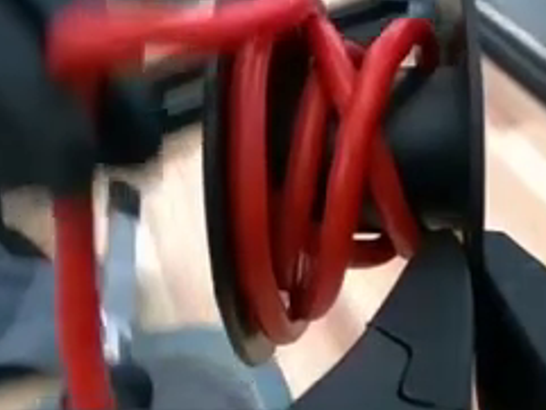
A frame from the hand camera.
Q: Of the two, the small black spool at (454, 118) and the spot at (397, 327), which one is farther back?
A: small black spool at (454, 118)
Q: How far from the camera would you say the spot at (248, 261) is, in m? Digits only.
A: 0.110
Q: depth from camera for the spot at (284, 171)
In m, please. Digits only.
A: 0.116
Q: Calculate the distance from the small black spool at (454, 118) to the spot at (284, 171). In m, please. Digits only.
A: 0.028
